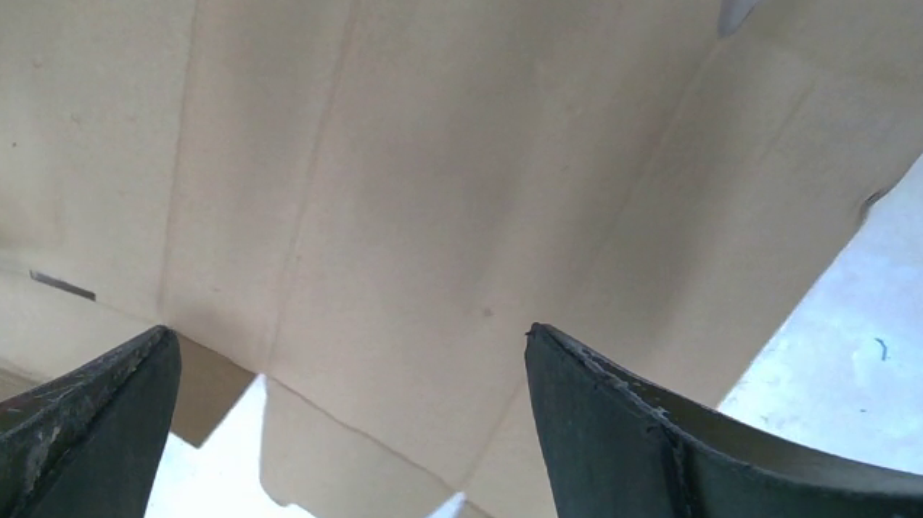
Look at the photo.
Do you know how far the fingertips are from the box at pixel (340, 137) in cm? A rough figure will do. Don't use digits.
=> nine centimetres
